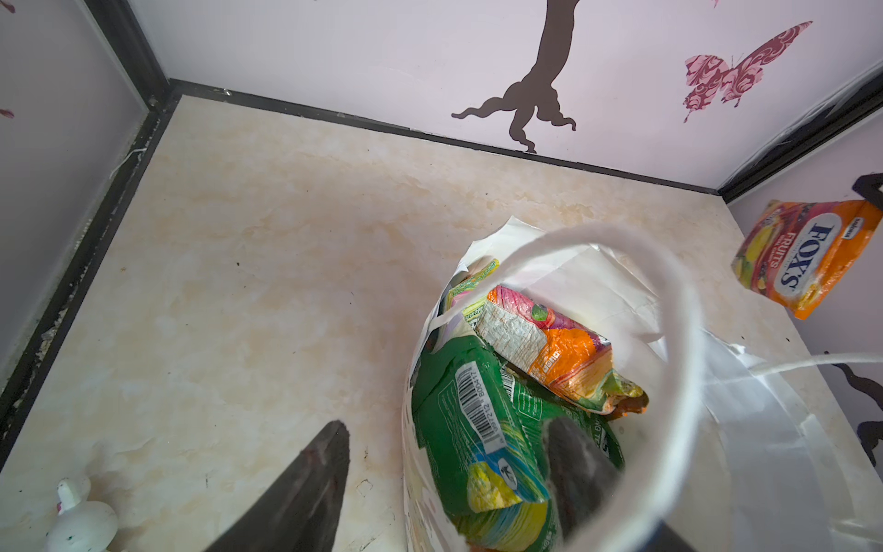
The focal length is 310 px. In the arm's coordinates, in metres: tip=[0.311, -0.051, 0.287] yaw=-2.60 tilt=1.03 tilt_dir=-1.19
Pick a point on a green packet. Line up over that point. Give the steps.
Green packet: at (468, 420)
Going straight down, the gripper lands at: (377, 456)
Error right in the picture ≈ 0.026 m
Error up in the picture ≈ 0.011 m
Picture right, in the arm's axes = (cos(yaw), sin(yaw)) = (cos(-2.60), sin(-2.60)) = (-0.857, -0.516)
Picture up, in the arm's axes = (-sin(yaw), cos(yaw)) = (0.516, -0.857)
Move = error right × picture right + error up × picture up = 0.026 × (-0.857, -0.516) + 0.011 × (0.516, -0.857) = (-0.017, -0.023) m
New position = tip + move = (0.311, -0.051) + (-0.017, -0.023) = (0.294, -0.074) m
Distance to move = √((-0.017)² + (-0.023)²) = 0.029 m
Lined up before moving (within 0.02 m)? 0.029 ≥ 0.02, so no
